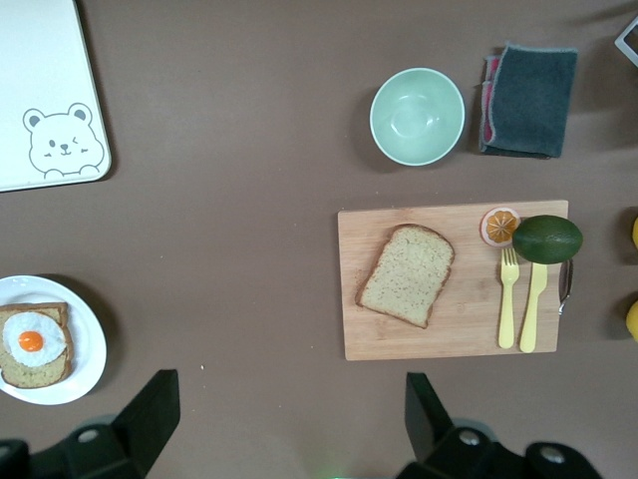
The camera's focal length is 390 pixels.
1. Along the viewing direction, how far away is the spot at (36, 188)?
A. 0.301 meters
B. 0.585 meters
B
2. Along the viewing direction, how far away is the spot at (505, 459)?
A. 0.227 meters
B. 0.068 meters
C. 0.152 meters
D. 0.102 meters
D
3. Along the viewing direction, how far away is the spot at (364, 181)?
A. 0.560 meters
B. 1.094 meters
A
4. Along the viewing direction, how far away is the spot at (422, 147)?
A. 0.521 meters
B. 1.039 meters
A
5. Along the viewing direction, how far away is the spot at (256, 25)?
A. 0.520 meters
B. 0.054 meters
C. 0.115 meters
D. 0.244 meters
A
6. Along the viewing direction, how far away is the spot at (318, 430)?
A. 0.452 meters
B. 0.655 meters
B
